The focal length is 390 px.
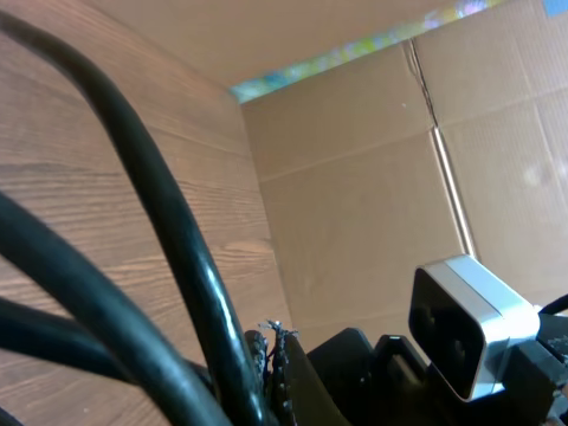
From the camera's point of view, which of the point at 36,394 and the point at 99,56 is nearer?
the point at 36,394

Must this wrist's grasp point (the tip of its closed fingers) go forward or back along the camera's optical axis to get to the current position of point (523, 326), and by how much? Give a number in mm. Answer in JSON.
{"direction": "forward", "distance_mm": 39}

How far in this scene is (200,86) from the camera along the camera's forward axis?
0.81 metres

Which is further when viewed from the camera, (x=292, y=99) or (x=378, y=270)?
(x=292, y=99)

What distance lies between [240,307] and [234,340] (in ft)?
2.23

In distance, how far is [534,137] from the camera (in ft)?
2.53

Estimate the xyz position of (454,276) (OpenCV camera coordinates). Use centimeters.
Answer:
(6.8, 2.5, 15.5)

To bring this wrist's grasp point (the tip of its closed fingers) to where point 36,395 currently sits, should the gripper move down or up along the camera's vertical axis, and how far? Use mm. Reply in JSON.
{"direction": "down", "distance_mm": 130}

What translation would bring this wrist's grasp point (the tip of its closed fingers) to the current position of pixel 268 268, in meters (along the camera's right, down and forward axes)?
(-0.035, 0.094, 0.800)

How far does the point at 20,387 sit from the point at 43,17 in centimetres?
41.3

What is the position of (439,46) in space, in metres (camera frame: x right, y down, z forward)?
(0.334, -0.358, 0.832)

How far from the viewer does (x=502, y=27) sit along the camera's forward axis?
2.592 ft

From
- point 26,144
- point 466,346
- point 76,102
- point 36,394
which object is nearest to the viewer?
point 466,346

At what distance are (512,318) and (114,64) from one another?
0.59 m

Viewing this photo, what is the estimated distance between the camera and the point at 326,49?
34.01 inches

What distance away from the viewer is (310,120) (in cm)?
93.5

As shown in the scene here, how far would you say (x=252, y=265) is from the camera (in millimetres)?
823

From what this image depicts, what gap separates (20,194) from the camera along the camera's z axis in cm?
37.0

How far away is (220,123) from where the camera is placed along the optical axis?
850 millimetres

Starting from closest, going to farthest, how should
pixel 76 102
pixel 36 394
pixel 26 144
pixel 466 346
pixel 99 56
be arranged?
pixel 466 346 < pixel 36 394 < pixel 26 144 < pixel 76 102 < pixel 99 56

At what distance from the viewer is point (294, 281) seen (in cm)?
95.0

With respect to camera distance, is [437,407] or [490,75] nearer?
[437,407]

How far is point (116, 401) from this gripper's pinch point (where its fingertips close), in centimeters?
40.6

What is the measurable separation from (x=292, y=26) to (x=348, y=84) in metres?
0.22

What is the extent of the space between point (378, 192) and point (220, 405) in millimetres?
852

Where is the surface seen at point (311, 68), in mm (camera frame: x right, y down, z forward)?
(66, -346, 921)

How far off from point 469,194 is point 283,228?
0.42m
